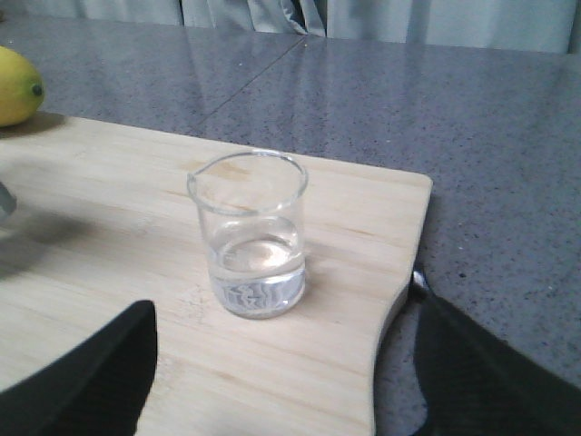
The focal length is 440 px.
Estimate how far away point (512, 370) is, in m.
0.079
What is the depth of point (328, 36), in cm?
61.6
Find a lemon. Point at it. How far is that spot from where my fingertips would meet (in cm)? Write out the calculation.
Where the fingertips would meet: pixel (296, 329), depth ≈ 11.7 cm
Lemon: pixel (21, 81), depth ≈ 33.8 cm
Ahead = object depth - fingertip depth = 33.8 - 11.7 = 22.1 cm
Right of the fingertips ≈ -20.6 cm
Down from the fingertips ≈ -12.7 cm
Total distance = sqrt(ahead^2 + right^2 + down^2) = sqrt(22.1^2 + (-20.6)^2 + (-12.7)^2) = 32.8 cm
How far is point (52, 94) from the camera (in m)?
0.473
